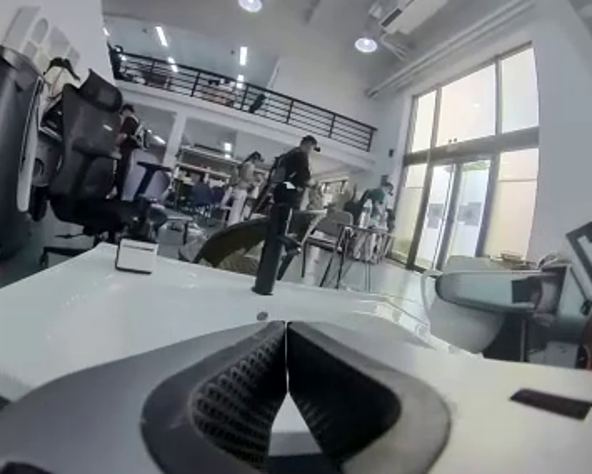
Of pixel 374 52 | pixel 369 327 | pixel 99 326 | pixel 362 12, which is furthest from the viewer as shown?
pixel 374 52

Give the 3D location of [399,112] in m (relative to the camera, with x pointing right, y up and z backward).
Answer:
(2.736, 3.164, -5.839)

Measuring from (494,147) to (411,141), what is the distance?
2454 millimetres

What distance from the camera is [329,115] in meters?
6.34

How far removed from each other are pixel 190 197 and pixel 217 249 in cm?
499.7

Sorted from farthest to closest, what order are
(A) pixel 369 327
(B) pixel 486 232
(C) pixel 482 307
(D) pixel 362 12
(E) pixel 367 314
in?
1. (D) pixel 362 12
2. (B) pixel 486 232
3. (E) pixel 367 314
4. (A) pixel 369 327
5. (C) pixel 482 307

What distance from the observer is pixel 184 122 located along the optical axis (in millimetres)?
5323

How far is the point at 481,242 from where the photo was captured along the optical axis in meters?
3.75

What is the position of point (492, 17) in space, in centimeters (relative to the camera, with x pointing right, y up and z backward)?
(346.2, 357.6, -271.9)

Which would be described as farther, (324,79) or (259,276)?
(324,79)

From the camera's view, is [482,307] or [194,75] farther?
[194,75]

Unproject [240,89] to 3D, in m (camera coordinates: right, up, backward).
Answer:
(-1.420, 3.810, -5.764)

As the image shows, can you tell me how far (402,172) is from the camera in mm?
5928

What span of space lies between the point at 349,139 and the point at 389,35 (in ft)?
9.39

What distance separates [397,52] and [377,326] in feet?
22.33

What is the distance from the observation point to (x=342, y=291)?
63.6 centimetres

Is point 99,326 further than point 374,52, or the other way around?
point 374,52

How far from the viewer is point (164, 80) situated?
17.177 feet

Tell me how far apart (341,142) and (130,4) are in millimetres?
6871

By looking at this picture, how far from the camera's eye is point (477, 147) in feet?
12.88

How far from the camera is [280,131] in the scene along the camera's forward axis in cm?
595.7

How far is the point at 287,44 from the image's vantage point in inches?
215.28

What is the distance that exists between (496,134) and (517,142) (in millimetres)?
495
